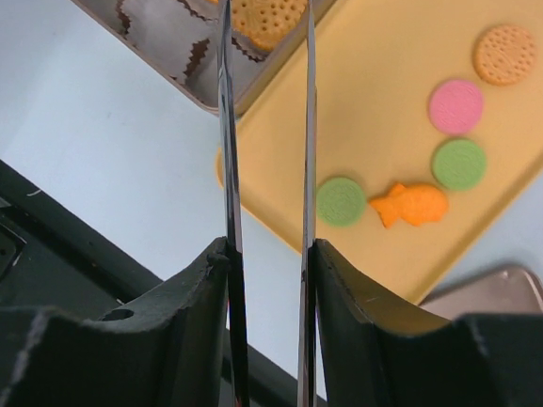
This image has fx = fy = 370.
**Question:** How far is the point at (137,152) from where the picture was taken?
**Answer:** 33.6cm

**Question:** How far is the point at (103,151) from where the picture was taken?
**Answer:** 33.8cm

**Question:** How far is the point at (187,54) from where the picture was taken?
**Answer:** 29.2cm

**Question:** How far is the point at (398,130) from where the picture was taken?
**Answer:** 31.5cm

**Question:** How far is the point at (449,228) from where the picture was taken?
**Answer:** 32.0cm

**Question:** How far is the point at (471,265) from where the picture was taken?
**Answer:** 32.6cm

